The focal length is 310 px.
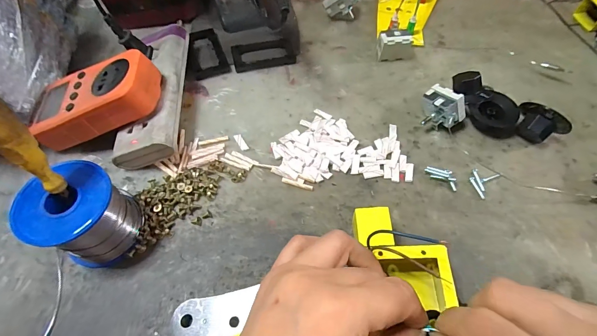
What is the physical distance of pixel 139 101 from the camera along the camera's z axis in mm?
276

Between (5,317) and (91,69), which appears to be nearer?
(5,317)

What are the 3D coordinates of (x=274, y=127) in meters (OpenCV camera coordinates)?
(-0.026, -0.044, 0.335)

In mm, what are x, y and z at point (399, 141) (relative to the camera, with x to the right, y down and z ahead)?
(105, -27, 319)

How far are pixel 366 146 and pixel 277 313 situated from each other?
213 mm

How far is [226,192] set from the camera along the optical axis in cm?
29.3

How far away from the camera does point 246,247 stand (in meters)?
0.27

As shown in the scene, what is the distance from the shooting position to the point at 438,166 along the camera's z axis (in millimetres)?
306

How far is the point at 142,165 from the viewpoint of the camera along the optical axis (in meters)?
0.30

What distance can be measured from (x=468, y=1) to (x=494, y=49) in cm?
11.1

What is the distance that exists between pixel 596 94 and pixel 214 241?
0.45 metres

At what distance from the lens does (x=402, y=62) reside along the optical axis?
15.07 inches

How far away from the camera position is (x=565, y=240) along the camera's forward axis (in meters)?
0.27

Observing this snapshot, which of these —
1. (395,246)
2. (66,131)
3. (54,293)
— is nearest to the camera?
(395,246)

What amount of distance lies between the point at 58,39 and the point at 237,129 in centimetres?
23.7

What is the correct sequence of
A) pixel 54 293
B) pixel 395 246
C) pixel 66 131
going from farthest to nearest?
pixel 66 131
pixel 54 293
pixel 395 246

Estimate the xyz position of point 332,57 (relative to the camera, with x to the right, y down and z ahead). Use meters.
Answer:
(0.043, -0.139, 0.389)

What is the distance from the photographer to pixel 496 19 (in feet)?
1.40

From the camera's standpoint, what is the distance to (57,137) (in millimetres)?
294

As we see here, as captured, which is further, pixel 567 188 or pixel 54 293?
pixel 567 188

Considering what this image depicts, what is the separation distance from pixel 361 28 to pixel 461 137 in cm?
20.6

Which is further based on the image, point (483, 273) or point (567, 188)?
point (567, 188)

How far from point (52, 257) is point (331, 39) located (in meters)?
0.38
